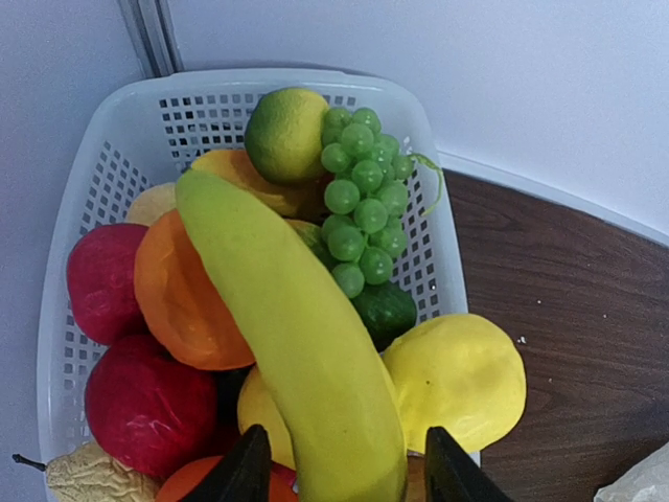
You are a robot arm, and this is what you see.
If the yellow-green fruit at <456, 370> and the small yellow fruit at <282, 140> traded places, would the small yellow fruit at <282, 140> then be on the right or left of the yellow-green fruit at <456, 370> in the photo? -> Right.
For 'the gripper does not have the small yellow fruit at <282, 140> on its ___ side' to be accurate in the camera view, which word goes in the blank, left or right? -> Right.
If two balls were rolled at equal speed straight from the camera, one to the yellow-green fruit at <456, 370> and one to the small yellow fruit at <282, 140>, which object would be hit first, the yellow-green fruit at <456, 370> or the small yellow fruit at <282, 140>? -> The yellow-green fruit.
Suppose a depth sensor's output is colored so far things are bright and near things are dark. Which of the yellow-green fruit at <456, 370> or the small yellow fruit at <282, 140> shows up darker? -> The yellow-green fruit.
